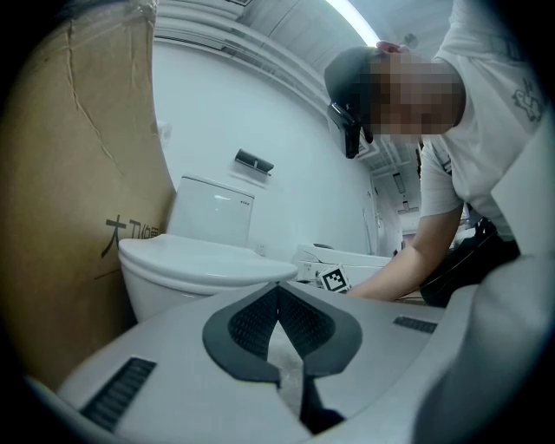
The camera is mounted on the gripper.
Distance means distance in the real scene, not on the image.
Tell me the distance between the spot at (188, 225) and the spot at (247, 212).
268 mm

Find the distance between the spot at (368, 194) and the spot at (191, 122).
2961 mm

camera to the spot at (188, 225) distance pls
471 mm

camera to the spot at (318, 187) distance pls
1366 mm

